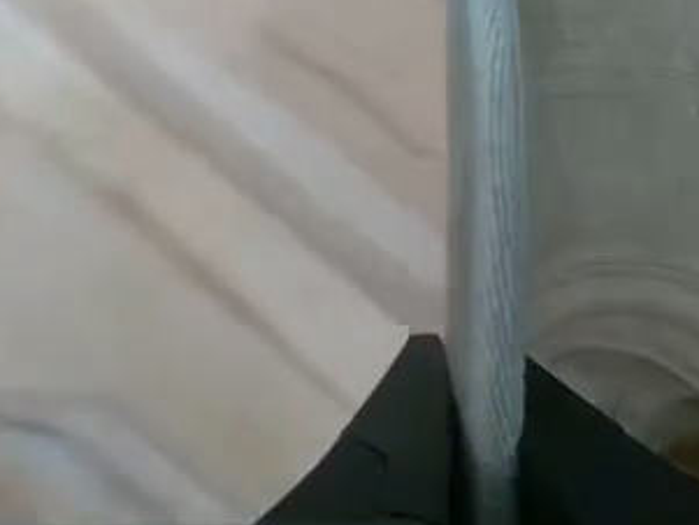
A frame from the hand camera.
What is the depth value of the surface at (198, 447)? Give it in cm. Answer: Approximately 36.5 centimeters.
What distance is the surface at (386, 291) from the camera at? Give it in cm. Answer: The camera is 35.1 centimeters from the surface at (386, 291).
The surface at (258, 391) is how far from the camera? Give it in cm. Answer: The surface at (258, 391) sits about 36.1 centimeters away.
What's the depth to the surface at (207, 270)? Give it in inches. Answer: 14.7 inches, roughly.
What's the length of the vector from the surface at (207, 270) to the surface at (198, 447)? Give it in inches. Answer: Straight line: 3.3 inches.
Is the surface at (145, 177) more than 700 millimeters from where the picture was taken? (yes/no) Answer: No.
